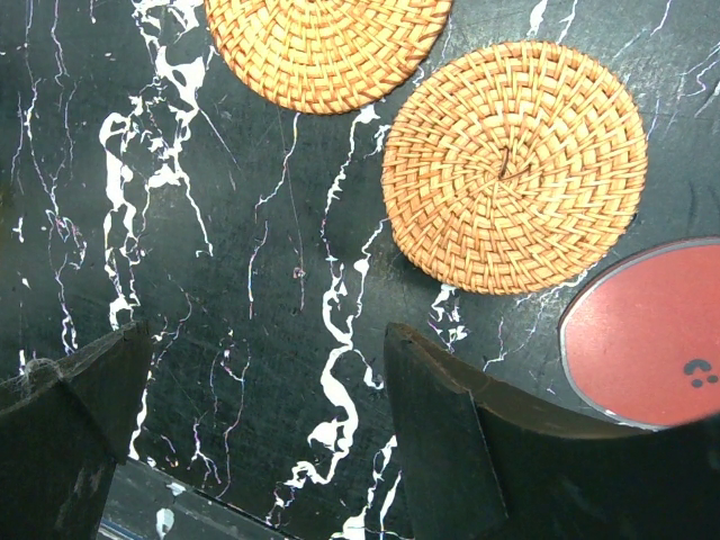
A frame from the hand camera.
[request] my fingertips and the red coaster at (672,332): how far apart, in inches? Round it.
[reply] 7 in
